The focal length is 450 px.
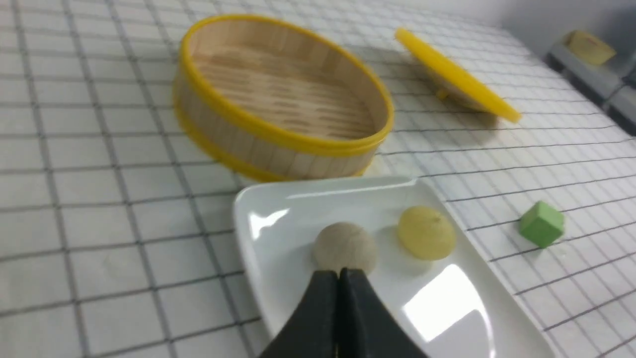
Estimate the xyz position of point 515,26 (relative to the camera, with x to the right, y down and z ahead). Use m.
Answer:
(0.495, -0.401, 1.144)

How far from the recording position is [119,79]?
450mm

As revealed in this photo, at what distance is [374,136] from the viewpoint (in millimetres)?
431

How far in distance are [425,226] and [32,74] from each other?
0.38m

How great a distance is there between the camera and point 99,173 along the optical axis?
0.36m

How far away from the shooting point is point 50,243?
30.7 cm

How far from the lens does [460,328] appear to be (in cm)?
38.5

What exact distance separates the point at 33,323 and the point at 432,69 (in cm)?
52.2

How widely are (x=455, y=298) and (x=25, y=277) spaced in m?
0.34

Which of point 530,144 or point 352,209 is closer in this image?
point 352,209

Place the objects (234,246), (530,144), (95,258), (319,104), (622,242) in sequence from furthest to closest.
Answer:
(530,144) > (622,242) > (319,104) > (234,246) > (95,258)

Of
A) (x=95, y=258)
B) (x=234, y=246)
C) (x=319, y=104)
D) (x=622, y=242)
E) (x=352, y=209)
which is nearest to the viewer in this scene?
(x=95, y=258)

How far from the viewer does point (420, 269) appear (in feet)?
1.36

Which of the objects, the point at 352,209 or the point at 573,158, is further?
the point at 573,158

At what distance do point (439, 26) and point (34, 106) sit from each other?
776 millimetres

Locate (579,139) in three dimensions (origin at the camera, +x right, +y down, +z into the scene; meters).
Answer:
(0.454, -0.079, 0.792)

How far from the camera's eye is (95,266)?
12.12 inches

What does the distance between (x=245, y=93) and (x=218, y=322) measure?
236 millimetres

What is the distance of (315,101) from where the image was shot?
1.631ft

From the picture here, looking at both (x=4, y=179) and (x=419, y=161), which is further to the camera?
(x=419, y=161)

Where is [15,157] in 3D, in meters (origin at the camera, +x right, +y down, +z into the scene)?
(-0.233, -0.020, 0.343)

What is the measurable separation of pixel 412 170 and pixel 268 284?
263 millimetres

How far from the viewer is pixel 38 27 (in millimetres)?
460
